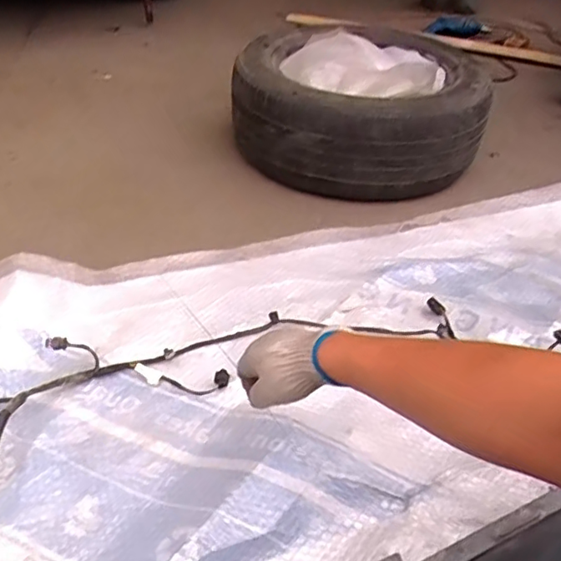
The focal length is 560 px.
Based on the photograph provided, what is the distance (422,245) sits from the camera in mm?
1133

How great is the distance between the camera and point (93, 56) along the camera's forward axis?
1.83 m

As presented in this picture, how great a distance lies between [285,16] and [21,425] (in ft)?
7.24

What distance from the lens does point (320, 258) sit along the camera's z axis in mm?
1073

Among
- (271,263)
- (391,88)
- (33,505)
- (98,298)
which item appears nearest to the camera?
(33,505)

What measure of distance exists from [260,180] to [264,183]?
0.01 m

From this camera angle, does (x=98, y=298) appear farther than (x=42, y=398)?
Yes

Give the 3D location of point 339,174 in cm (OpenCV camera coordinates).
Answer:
(12.7, -22.8, 121.7)

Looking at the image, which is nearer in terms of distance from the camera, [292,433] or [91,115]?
[292,433]

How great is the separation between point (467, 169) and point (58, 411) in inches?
40.18

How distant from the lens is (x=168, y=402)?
31.82 inches

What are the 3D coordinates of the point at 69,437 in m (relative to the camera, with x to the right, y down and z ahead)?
(-0.279, 0.209, 0.748)

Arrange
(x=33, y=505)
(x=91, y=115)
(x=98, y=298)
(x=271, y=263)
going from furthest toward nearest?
(x=91, y=115) → (x=271, y=263) → (x=98, y=298) → (x=33, y=505)

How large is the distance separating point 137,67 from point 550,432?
5.643 ft

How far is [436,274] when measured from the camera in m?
1.06

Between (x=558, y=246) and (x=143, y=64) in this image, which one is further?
(x=143, y=64)

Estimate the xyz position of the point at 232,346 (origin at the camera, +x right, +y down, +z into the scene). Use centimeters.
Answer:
(-7.6, 10.4, 89.3)

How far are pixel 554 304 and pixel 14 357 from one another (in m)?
0.89

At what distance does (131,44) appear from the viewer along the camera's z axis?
74.71 inches

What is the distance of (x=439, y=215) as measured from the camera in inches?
46.83

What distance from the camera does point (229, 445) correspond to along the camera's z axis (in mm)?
739

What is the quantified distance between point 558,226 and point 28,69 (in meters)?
1.56

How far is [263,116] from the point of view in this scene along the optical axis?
1.24 m
